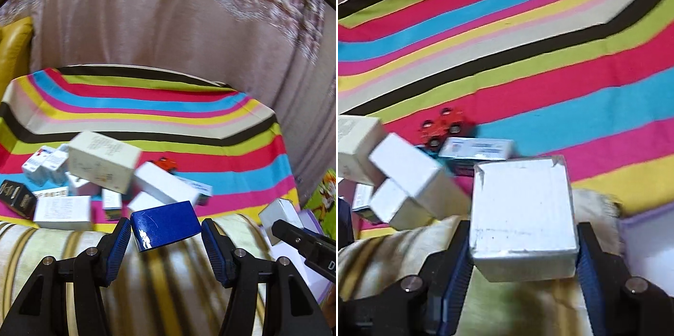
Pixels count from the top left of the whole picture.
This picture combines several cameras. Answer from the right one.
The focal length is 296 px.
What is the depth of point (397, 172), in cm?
22.5
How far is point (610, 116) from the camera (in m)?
0.285
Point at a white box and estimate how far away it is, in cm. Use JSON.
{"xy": [521, 217], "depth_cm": 10.6}
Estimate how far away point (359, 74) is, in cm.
54.7
